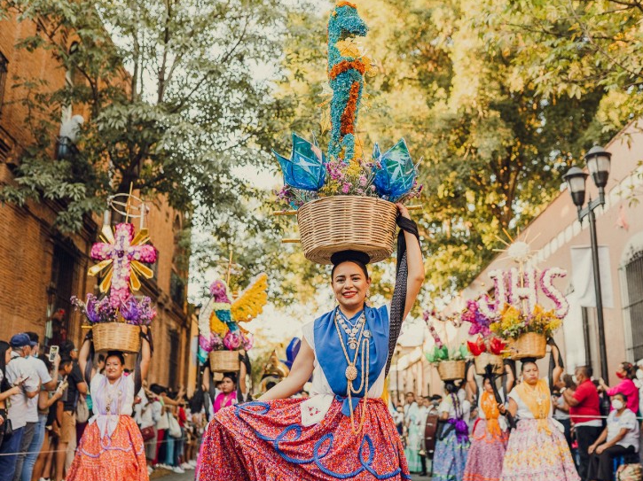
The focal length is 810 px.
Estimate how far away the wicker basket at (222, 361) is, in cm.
1089.8
